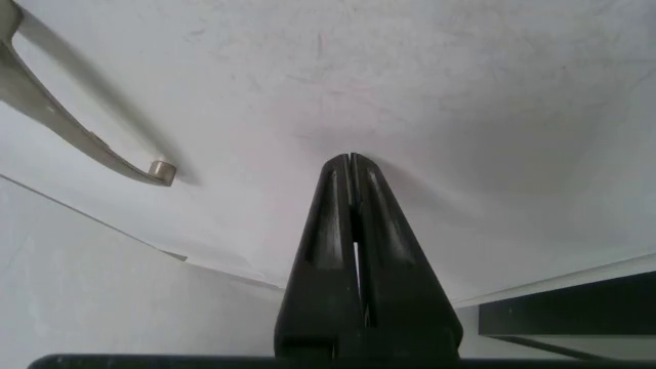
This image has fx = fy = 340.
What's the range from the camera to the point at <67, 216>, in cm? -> The camera is 77.3 centimetres from the point at <67, 216>.
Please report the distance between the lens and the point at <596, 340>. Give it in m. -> 0.427 metres.
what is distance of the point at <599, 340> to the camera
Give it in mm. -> Around 422 millimetres.
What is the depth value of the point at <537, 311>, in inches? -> Its depth is about 20.8 inches.
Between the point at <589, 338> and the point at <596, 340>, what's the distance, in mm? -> My estimate is 7 millimetres.
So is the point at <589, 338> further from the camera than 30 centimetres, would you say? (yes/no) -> Yes
